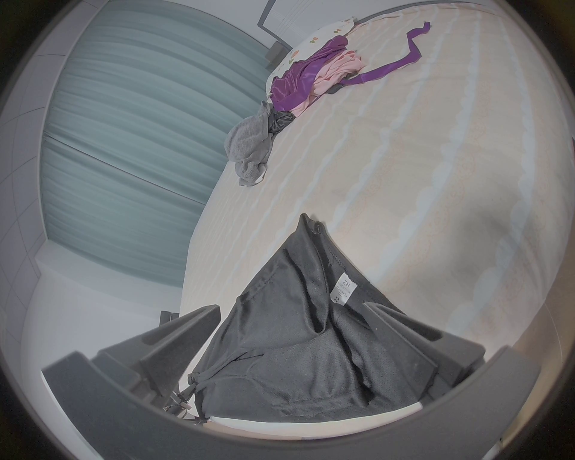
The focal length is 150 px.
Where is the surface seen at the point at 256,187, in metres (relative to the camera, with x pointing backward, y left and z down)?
(-0.404, 0.082, -0.113)

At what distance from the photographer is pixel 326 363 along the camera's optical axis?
11.2 cm

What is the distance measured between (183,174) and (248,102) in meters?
0.937

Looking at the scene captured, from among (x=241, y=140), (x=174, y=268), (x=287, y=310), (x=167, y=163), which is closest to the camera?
(x=287, y=310)

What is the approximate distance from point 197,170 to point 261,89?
3.305 feet

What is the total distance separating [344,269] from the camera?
145 mm

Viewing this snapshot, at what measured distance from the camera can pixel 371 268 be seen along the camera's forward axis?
5.03 inches

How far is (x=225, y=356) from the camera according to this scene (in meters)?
0.238

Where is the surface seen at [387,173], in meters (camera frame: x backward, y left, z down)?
(-0.141, -0.105, -0.060)

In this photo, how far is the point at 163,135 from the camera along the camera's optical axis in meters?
1.056

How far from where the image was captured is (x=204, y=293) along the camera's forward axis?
483 mm

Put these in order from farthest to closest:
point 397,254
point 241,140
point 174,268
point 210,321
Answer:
point 174,268 > point 241,140 > point 397,254 > point 210,321

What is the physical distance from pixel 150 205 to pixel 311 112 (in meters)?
1.866

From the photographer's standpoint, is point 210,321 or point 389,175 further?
point 389,175

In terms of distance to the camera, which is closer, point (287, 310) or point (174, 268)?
point (287, 310)

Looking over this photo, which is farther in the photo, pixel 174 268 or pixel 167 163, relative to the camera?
pixel 174 268

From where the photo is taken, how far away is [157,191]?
1.306 m

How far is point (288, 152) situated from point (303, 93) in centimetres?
17.6

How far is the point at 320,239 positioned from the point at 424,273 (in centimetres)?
11.0

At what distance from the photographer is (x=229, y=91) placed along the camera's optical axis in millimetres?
1052

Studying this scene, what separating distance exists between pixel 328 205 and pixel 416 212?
0.104 m

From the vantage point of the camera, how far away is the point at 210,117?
1137 millimetres

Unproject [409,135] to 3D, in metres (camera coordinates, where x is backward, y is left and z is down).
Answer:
(-0.127, -0.134, -0.104)
